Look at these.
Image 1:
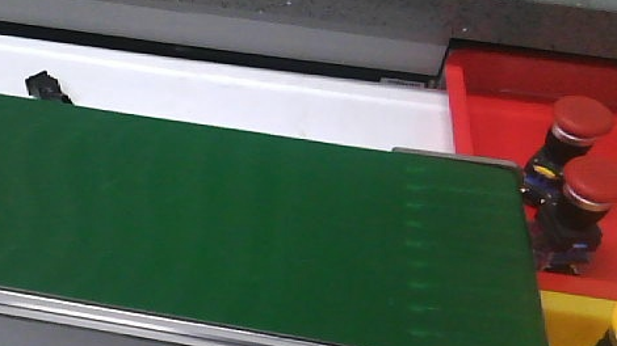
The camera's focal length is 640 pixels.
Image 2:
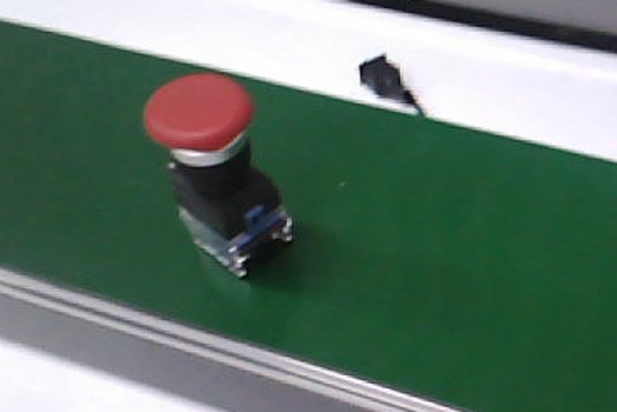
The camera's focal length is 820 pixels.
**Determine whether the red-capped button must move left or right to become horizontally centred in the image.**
right

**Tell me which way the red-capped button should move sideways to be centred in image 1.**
left

